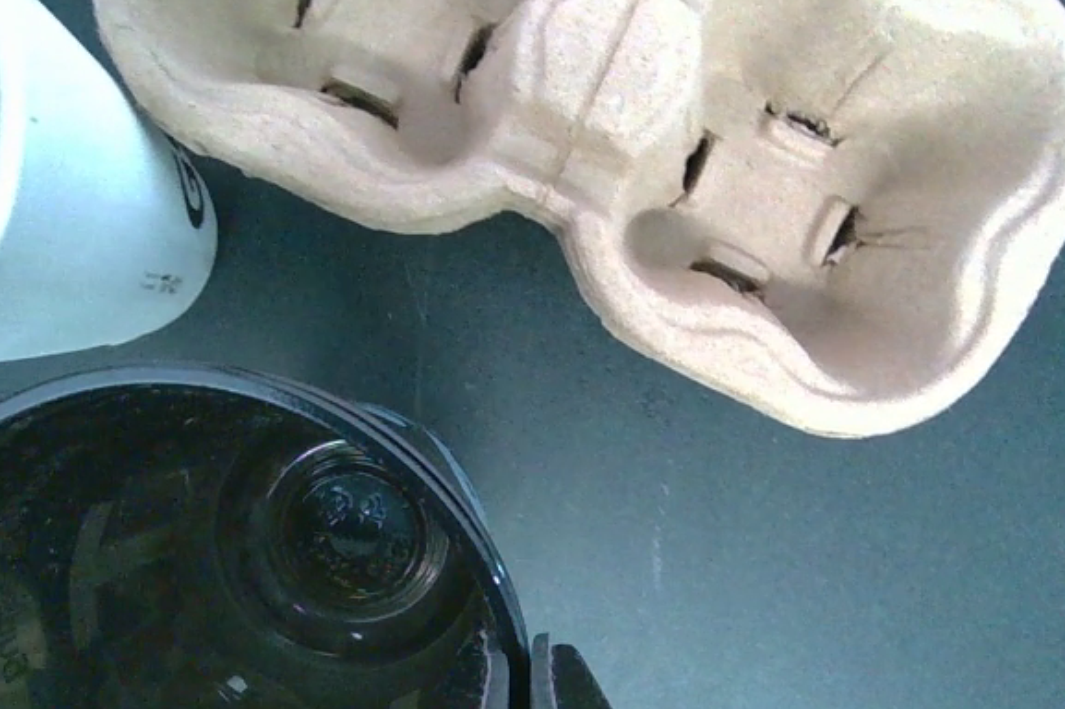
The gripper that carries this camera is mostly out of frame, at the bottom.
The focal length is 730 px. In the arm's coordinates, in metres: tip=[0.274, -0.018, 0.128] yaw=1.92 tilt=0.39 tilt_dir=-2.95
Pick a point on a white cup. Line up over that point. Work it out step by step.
White cup: pixel (72, 229)
Spot straight below the gripper: (495, 518)
Gap right in the image ≈ -0.073 m
Gap up in the image ≈ 0.065 m
Image right, in the arm's axes = (cos(yaw), sin(yaw)) = (cos(1.92), sin(1.92)) = (-0.342, 0.940)
Image up, in the arm's axes = (-sin(yaw), cos(yaw)) = (-0.940, -0.342)
Move = gap right × image right + gap up × image up = -0.073 × (-0.342, 0.940) + 0.065 × (-0.940, -0.342) = (-0.036, -0.091) m
Target = tip + move = (0.274, -0.018) + (-0.036, -0.091) = (0.238, -0.109) m
Distance to move = √((-0.036)² + (-0.091)²) = 0.098 m
Lined up before the move (within 0.02 m)? 0.098 ≥ 0.02, so no
